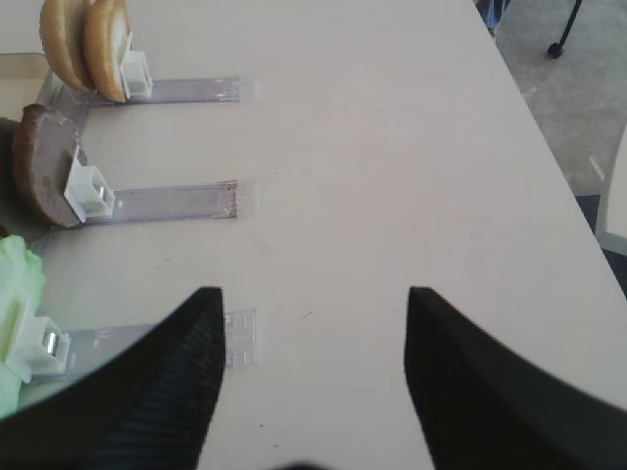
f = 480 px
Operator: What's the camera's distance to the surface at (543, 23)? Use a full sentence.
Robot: Relative to the camera, the surface at (543, 23) sits at a depth of 197.3 centimeters.
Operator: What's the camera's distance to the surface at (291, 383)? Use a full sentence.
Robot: Relative to the camera, the surface at (291, 383) sits at a depth of 28.2 centimeters.
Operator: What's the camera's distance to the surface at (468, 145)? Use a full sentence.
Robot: Relative to the camera, the surface at (468, 145) sits at a depth of 41.7 centimeters.
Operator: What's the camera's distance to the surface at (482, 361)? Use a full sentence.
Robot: Relative to the camera, the surface at (482, 361) sits at a depth of 8.3 centimeters.
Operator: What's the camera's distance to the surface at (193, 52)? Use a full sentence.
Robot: Relative to the camera, the surface at (193, 52) sits at a depth of 48.1 centimeters.
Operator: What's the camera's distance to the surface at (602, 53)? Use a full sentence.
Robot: Relative to the camera, the surface at (602, 53) sits at a depth of 184.4 centimeters.
